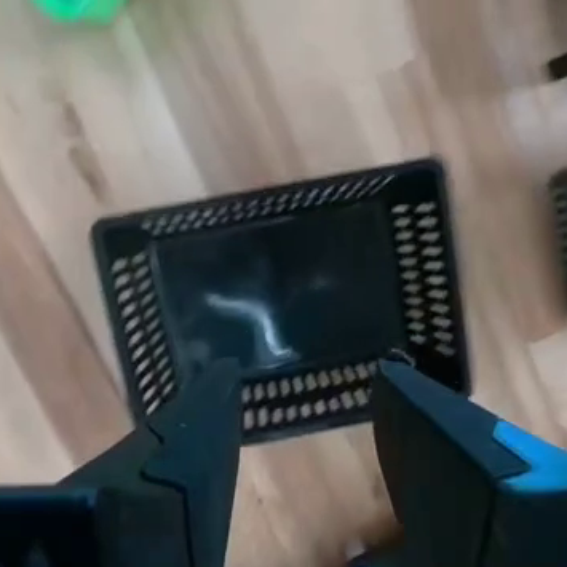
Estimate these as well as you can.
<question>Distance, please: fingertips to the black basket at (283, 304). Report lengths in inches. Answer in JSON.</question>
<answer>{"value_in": 6.8}</answer>
